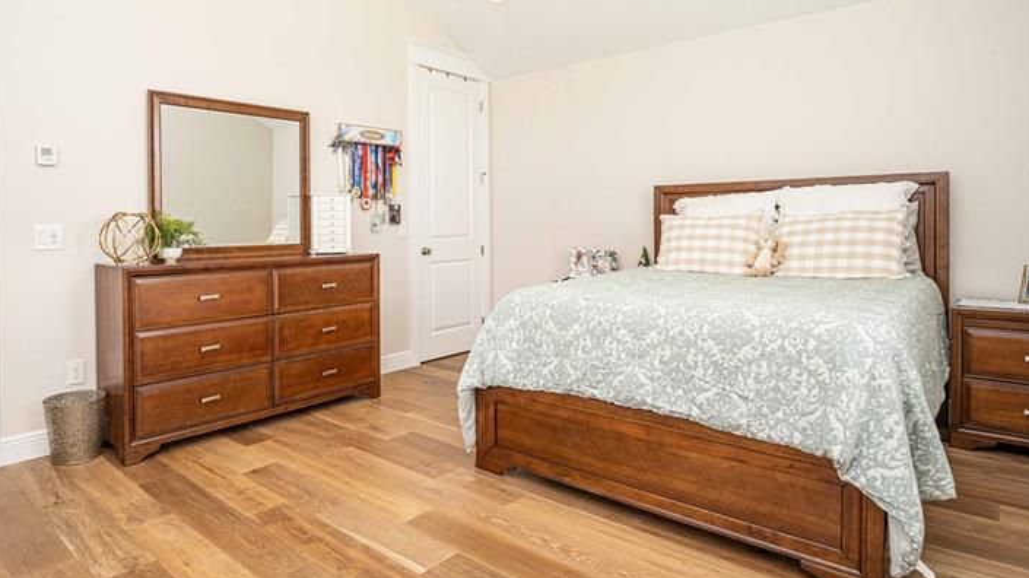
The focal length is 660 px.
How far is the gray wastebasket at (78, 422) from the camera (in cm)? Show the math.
Endpoints: (74, 389), (74, 465)
Real span: about 34.5 cm
Span in the image = 465 - 389 = 76 px
Distance from the camera = focal length * real span / span in the image = 660 * 34.5 / 76 = 299.6 cm
